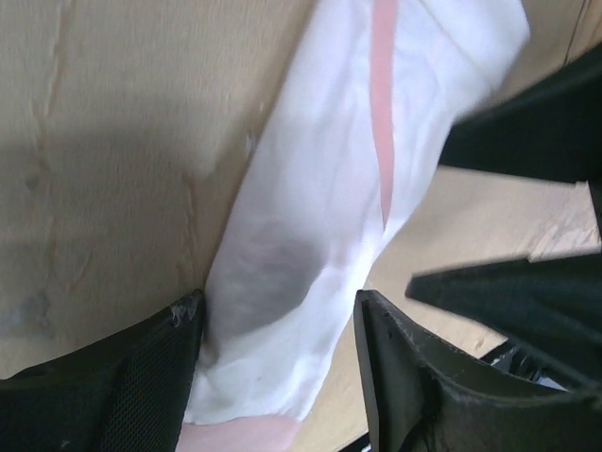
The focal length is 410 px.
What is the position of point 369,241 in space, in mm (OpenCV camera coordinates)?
(30, 7, 177)

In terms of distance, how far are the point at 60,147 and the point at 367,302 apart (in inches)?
3.92

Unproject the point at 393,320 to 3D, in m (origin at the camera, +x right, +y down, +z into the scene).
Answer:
(0.026, 0.026, 0.113)

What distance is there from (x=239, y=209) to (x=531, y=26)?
0.178 m

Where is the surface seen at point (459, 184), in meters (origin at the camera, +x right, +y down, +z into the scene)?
(0.089, -0.023, 0.227)

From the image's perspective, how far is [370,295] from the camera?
0.142 metres

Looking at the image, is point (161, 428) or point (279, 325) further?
point (279, 325)

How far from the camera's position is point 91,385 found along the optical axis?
0.228 feet

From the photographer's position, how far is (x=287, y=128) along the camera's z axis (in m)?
0.138

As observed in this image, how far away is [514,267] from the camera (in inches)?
4.84

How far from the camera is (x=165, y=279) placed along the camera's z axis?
13.9 centimetres

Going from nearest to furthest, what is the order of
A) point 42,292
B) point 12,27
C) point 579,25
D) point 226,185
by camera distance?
point 12,27, point 42,292, point 226,185, point 579,25

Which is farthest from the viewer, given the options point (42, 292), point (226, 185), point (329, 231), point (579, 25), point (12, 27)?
point (579, 25)

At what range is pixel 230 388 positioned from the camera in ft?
0.558

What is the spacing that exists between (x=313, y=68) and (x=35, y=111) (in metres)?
0.081

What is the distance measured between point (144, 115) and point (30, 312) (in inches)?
2.57

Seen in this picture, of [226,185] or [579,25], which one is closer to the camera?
[226,185]

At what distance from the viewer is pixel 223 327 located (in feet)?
0.499

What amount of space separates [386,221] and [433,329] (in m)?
0.146

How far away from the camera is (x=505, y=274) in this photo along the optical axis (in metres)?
0.123

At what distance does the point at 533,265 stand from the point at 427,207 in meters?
0.099

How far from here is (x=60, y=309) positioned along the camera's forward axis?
12.1 cm

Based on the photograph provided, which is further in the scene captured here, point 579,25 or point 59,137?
point 579,25
